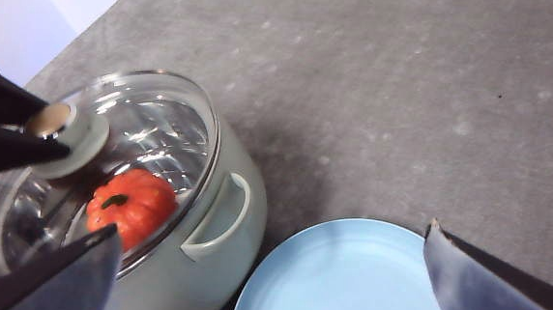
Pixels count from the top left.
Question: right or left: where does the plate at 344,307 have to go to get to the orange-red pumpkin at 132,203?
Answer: left

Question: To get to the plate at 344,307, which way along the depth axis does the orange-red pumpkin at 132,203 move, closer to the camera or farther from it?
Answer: closer

